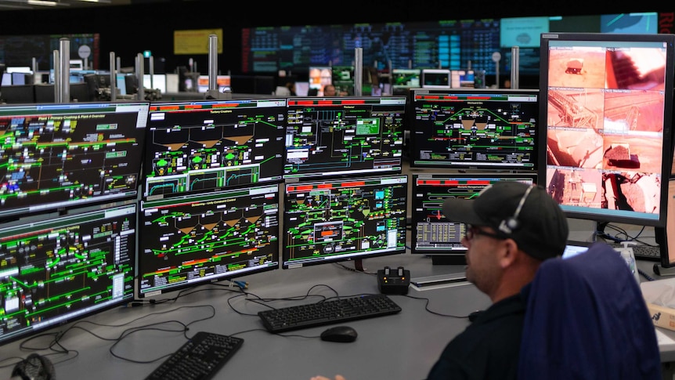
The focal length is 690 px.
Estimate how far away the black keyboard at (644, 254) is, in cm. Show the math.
Edge pixels: (633, 251), (660, 254)
True size ≈ 11.8 cm
Size in the image = √((660 - 633)² + (254 - 251)²) = 27 px
Distance from the camera = focal length × true size / size in the image = 690 × 11.8 / 27 = 301.6 cm
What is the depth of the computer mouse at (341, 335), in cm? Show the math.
Edge pixels: (320, 334), (357, 334)
True size ≈ 11.2 cm
Size in the image = 357 - 320 = 37 px
Distance from the camera = focal length × true size / size in the image = 690 × 11.2 / 37 = 208.9 cm
